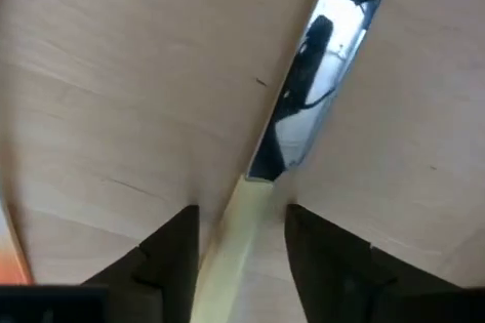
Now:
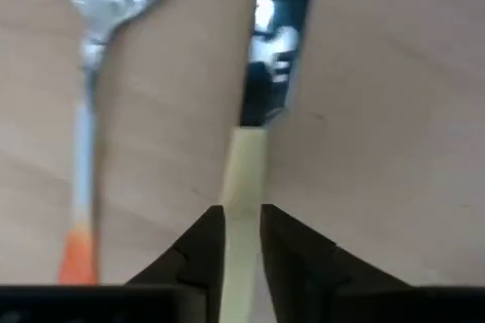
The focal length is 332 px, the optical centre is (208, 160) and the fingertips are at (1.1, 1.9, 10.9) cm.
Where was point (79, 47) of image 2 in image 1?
out of view
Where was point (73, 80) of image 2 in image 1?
out of view
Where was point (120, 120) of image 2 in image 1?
[17, 111]
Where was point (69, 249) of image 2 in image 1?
out of view
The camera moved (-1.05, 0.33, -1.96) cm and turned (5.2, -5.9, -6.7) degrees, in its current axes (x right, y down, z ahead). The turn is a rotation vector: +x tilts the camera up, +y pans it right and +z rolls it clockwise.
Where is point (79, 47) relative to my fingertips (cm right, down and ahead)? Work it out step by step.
In image 1: out of view, so can't triangulate
Depth by eye ≈ 10.7 cm
Right of the camera = (x - centre x) × depth / focal length = (79 - 208) × 10.7 / 332 = -4.2 cm
Down from the camera = (y - centre y) × depth / focal length = (47 - 160) × 10.7 / 332 = -3.6 cm
From the fingertips = (right, down, depth) - fingertips = (-4.2, -3.6, 10.7) - (1.1, 1.9, 10.9) = (-5.3, -5.5, -0.2) cm
Between the fingers? no
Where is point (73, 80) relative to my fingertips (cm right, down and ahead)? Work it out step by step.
In image 1: out of view, so can't triangulate
Depth by eye ≈ 11.3 cm
Right of the camera = (x - centre x) × depth / focal length = (73 - 208) × 11.3 / 332 = -4.6 cm
Down from the camera = (y - centre y) × depth / focal length = (80 - 160) × 11.3 / 332 = -2.7 cm
From the fingertips = (right, down, depth) - fingertips = (-4.6, -2.7, 11.3) - (1.1, 1.9, 10.9) = (-5.7, -4.6, 0.4) cm
Between the fingers? no
